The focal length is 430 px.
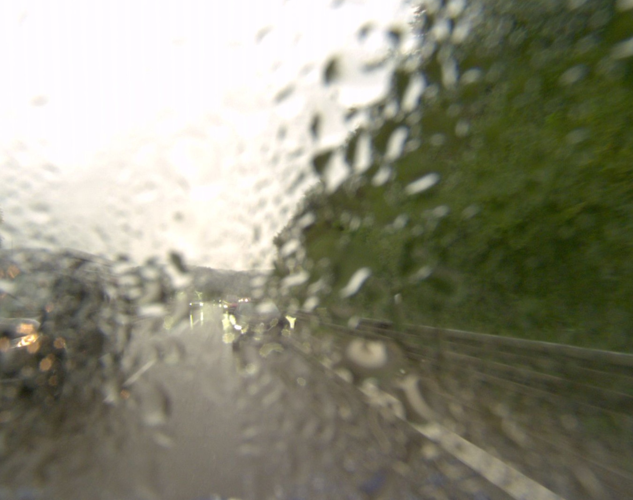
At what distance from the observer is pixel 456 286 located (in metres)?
11.4

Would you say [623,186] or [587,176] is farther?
[587,176]

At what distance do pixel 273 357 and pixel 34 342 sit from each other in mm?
6937

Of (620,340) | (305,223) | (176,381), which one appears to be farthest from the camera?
(305,223)

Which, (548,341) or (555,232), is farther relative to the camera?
(555,232)

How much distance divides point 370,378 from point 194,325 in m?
16.7

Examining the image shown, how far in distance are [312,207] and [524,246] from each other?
5755cm

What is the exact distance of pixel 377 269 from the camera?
53.8 ft

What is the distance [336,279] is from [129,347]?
459 inches

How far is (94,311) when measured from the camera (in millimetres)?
7914

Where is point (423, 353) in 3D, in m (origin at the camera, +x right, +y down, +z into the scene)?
(1.78, 1.84, 7.88)

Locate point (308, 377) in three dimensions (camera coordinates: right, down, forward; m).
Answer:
(-0.21, 2.60, 8.58)

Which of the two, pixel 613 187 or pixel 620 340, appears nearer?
pixel 620 340

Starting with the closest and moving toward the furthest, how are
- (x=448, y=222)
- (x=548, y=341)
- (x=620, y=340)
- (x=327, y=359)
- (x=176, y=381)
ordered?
1. (x=620, y=340)
2. (x=176, y=381)
3. (x=548, y=341)
4. (x=327, y=359)
5. (x=448, y=222)

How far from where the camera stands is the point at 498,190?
33.6 ft

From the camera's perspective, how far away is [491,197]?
11.9m

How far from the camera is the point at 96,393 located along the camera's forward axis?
6.76 meters

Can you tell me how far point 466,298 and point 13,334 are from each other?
32.2ft

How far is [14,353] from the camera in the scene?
5.19m

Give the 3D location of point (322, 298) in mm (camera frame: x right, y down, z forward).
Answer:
(121, 2922, 25672)

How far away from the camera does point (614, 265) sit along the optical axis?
7.58 meters

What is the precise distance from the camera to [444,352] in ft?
24.4

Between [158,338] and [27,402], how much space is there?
441 inches
